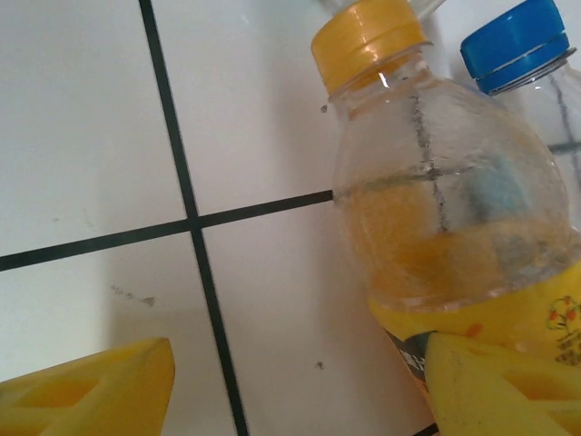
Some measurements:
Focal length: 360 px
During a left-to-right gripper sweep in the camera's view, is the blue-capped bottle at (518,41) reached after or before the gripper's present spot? after
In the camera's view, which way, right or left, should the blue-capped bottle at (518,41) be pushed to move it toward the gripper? left
